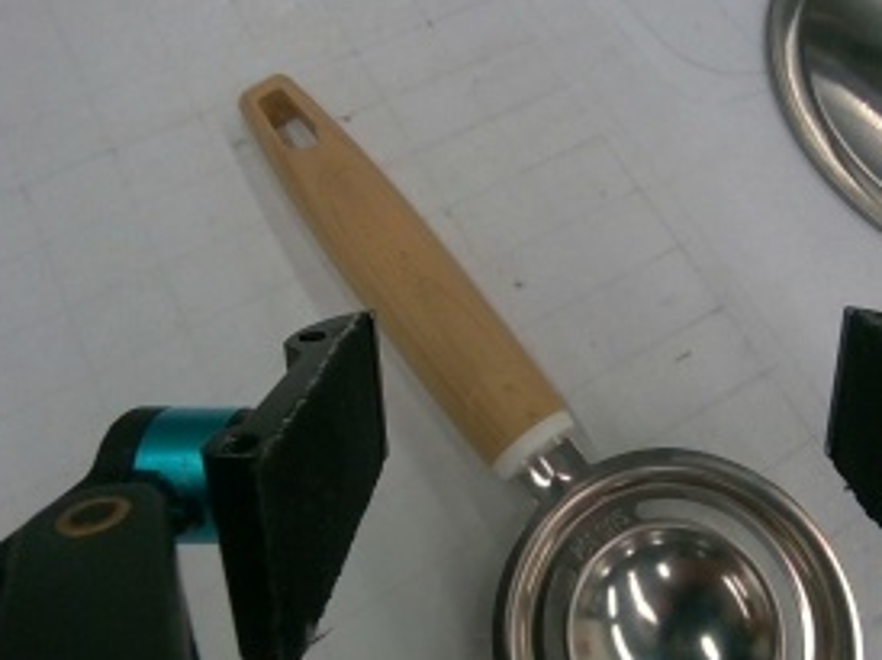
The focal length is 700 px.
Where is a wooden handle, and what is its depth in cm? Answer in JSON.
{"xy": [474, 368], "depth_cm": 14.9}
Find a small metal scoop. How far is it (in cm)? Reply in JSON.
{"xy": [677, 610], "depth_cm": 14.3}
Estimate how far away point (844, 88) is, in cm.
19.8
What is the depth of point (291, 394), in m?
0.078
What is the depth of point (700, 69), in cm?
20.5
